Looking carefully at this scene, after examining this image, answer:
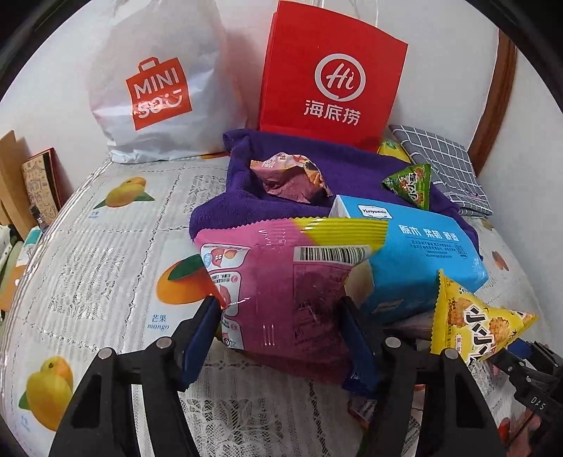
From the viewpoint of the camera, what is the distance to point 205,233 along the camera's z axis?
118 millimetres

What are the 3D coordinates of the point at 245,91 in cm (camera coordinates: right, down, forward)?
(-6.0, -29.2, 33.8)

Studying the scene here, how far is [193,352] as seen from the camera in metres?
0.071

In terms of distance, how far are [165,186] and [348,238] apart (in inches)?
9.01

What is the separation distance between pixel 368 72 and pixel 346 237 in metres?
0.327

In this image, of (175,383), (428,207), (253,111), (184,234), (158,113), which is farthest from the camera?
(253,111)

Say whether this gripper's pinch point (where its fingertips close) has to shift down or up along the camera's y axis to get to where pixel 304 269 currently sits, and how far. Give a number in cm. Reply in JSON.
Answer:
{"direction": "up", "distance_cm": 2.4}

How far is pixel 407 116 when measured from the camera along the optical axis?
391mm

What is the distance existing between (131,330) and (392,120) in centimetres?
59.0

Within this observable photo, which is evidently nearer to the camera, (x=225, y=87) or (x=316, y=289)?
(x=316, y=289)

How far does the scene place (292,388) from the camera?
0.111m

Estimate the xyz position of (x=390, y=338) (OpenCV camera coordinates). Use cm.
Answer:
(4.4, 3.7, 7.0)

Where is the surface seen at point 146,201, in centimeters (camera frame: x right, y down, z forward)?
(-14.9, -4.8, 21.1)

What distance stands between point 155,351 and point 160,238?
136 millimetres

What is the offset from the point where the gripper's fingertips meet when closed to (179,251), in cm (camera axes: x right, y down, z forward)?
(-8.2, -2.8, 3.9)

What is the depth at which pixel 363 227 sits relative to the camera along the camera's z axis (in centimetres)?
9.9

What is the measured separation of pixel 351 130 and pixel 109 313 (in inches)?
16.01

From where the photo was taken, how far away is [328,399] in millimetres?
107

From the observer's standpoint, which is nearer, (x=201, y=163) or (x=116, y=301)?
(x=116, y=301)

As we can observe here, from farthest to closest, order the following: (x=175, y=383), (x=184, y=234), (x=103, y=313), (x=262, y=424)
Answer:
(x=184, y=234), (x=103, y=313), (x=262, y=424), (x=175, y=383)

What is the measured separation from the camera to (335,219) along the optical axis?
103 mm

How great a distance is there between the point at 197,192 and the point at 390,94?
0.352m

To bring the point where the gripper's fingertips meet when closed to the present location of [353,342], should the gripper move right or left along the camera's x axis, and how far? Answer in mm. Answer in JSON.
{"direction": "right", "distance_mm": 33}

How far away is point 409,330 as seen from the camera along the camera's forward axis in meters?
0.124

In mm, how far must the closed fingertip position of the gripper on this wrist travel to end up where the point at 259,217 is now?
71

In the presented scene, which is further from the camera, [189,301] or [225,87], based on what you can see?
[225,87]

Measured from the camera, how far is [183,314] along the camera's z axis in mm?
133
